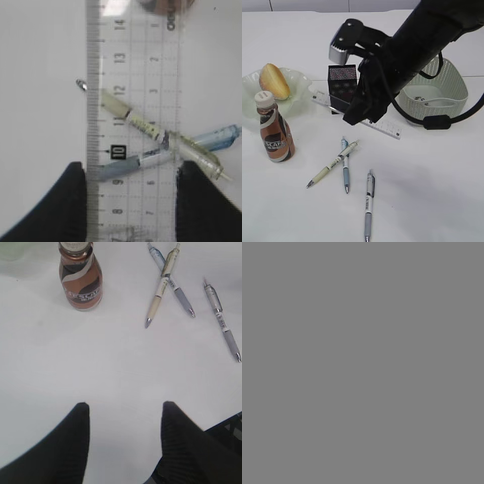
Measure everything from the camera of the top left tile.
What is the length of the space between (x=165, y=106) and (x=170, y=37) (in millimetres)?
21

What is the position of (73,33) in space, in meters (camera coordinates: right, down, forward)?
(-0.043, -0.078, 0.314)

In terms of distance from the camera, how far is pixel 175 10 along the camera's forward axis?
0.105m

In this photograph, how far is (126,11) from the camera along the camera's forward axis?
0.105m

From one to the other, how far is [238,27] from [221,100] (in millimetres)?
70

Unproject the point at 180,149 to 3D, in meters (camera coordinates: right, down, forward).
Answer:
(0.046, 0.022, 0.274)

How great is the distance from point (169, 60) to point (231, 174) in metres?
0.205

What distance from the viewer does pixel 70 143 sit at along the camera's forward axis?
0.296 meters

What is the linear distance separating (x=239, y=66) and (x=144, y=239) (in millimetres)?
227

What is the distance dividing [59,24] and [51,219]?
0.259 meters

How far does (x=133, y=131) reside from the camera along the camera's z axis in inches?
4.25

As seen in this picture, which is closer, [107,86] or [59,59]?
[107,86]

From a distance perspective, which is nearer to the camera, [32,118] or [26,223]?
[26,223]

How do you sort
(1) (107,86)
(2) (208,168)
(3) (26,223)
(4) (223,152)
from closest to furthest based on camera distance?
(3) (26,223) → (1) (107,86) → (2) (208,168) → (4) (223,152)

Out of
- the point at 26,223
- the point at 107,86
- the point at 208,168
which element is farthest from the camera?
the point at 208,168

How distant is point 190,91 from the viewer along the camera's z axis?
300 millimetres

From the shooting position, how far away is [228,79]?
0.988 feet

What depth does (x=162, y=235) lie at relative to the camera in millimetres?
115

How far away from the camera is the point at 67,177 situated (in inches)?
4.13

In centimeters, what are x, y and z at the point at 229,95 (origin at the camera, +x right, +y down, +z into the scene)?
(9.2, -2.2, 29.9)

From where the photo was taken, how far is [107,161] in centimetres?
10.9

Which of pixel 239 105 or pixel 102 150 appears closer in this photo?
pixel 102 150

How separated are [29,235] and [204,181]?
1.92 inches
